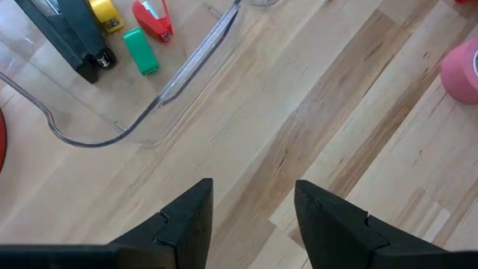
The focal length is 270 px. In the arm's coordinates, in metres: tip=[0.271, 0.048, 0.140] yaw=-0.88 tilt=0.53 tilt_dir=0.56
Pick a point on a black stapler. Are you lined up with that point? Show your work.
Black stapler: pixel (62, 17)
Spot straight below the gripper: (231, 197)
Offset right in the picture ≈ -0.145 m
Offset up in the picture ≈ 0.148 m
Picture right, in the arm's axes = (cos(yaw), sin(yaw)) = (cos(-0.88), sin(-0.88)) = (0.637, -0.771)
Picture up, in the arm's axes = (-sin(yaw), cos(yaw)) = (0.771, 0.637)
Move = offset right × picture right + offset up × picture up = -0.145 × (0.637, -0.771) + 0.148 × (0.771, 0.637) = (0.022, 0.206) m
New position = tip + move = (0.271, 0.048) + (0.022, 0.206) = (0.293, 0.254) m
Length of the move = √(0.022² + 0.206²) = 0.207 m
Lined up (within 0.02 m)? 0.207 ≥ 0.02, so no
